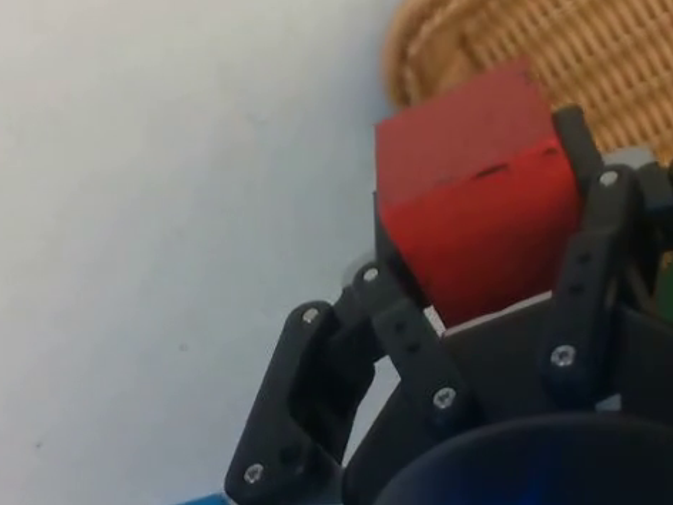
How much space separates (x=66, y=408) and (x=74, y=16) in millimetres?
223

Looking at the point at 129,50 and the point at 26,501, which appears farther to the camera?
the point at 26,501

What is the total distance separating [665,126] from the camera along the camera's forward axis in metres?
0.389

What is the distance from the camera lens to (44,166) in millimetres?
419

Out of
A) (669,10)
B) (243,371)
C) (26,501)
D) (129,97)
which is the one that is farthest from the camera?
(26,501)

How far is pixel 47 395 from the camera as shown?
491mm

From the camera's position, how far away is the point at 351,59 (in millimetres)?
390

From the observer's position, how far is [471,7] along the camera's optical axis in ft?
1.164

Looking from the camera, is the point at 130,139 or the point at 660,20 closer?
the point at 660,20

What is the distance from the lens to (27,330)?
1.534ft

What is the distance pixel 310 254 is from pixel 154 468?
178mm

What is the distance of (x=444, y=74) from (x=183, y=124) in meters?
0.127

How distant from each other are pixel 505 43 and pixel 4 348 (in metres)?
0.304

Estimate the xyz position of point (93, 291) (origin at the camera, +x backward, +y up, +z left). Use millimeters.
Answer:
(-455, -21, 126)

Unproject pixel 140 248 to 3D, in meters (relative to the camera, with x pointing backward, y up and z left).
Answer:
(-0.441, 0.002, 0.098)

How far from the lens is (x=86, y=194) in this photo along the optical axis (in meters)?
0.426

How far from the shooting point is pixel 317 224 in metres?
0.433

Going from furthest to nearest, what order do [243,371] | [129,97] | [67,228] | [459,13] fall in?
1. [243,371]
2. [67,228]
3. [129,97]
4. [459,13]

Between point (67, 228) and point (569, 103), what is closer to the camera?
point (569, 103)

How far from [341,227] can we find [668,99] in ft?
0.530

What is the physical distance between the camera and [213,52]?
390 mm

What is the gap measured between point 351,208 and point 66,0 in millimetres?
155

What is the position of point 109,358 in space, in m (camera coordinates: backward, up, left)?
(-0.477, -0.058, 0.124)
